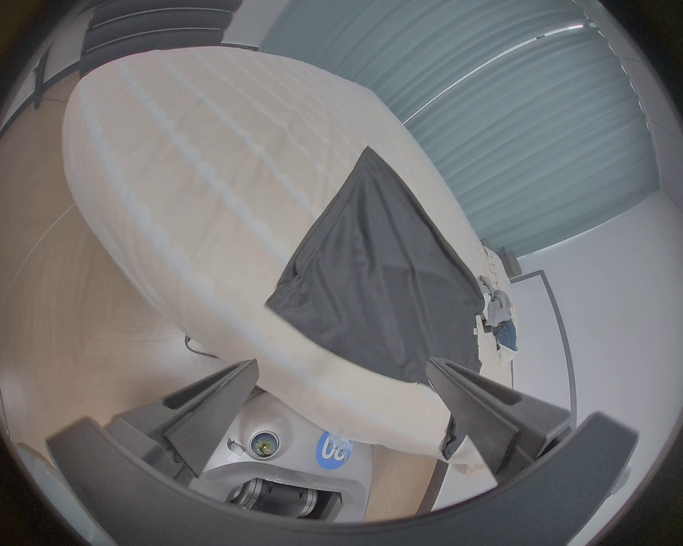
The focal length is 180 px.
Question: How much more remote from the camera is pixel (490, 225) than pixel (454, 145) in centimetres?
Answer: 30.3 centimeters

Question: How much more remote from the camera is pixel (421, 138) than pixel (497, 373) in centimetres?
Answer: 55.2 centimeters

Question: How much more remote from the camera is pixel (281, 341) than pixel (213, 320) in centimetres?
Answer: 2.2 centimeters

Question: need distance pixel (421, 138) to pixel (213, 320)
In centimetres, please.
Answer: 172.7 centimeters

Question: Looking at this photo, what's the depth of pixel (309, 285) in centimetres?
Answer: 18.2 centimeters

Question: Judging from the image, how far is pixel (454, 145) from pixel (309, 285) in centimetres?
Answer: 168.3 centimeters

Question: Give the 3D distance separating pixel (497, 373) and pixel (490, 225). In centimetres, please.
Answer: 140.8 centimeters

